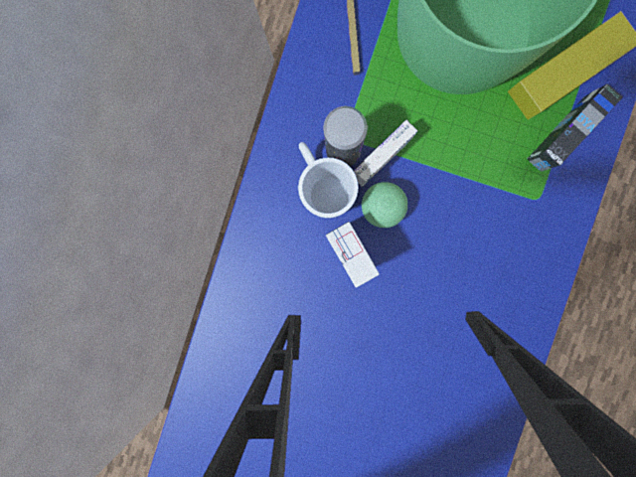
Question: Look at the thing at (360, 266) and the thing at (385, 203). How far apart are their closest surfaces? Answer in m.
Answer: 0.028 m

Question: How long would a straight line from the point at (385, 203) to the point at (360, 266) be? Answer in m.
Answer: 0.103 m

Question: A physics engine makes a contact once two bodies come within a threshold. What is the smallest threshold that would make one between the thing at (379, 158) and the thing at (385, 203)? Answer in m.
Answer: 0.011 m

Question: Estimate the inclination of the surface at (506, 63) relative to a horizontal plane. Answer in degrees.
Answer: 89 degrees

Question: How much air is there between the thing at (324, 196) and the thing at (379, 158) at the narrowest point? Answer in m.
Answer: 0.010 m

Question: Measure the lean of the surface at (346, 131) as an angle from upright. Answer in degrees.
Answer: 90 degrees

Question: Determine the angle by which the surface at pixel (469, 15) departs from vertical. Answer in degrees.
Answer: 90 degrees

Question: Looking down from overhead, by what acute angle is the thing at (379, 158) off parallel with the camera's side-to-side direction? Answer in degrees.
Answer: 44 degrees

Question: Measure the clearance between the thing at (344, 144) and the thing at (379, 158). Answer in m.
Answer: 0.012 m

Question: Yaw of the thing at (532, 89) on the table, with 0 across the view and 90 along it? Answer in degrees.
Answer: 35 degrees

